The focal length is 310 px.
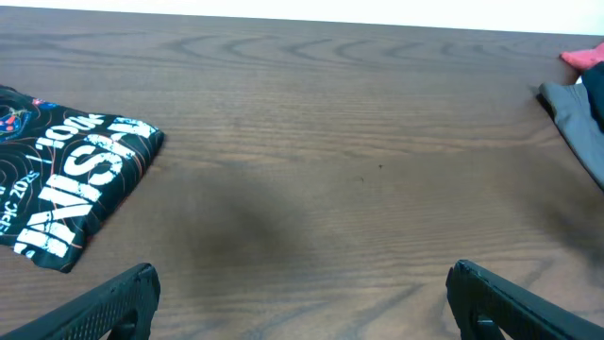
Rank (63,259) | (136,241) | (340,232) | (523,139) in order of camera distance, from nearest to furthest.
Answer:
(63,259) < (136,241) < (340,232) < (523,139)

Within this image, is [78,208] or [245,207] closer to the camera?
[78,208]

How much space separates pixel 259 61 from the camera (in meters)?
0.52

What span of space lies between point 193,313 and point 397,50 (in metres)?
0.57

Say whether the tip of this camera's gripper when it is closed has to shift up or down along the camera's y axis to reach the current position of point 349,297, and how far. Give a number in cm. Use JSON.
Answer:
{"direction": "down", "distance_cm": 10.1}

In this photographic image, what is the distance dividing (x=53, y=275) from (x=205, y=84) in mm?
306

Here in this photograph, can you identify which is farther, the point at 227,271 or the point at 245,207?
the point at 245,207

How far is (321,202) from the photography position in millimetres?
384

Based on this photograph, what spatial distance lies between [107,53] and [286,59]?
0.935ft

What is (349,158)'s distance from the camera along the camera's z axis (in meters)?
0.43

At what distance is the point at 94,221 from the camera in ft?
0.99

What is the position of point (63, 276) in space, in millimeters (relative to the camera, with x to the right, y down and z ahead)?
(-232, 102, 293)

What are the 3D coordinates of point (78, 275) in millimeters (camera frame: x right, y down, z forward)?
(-220, 102, 295)

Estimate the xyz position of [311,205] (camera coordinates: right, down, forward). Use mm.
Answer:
(10, 43, 381)

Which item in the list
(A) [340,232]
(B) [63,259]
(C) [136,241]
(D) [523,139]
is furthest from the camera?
(D) [523,139]

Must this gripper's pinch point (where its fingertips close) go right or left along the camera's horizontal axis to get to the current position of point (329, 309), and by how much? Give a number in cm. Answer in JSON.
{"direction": "right", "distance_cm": 2.7}

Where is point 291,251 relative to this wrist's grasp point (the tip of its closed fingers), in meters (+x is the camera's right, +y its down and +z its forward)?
(-0.014, 0.057, 0.247)

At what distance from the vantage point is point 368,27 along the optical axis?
640 mm

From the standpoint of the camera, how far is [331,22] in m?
0.63

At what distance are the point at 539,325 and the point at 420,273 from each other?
317mm

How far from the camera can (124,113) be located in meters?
0.41

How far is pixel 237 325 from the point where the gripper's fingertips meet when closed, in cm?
23.7

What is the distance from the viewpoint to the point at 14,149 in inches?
12.61

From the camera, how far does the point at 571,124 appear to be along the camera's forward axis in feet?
1.76

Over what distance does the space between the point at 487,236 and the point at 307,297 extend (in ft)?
0.83

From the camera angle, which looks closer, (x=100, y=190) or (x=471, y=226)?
(x=100, y=190)

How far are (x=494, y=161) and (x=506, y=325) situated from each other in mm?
479
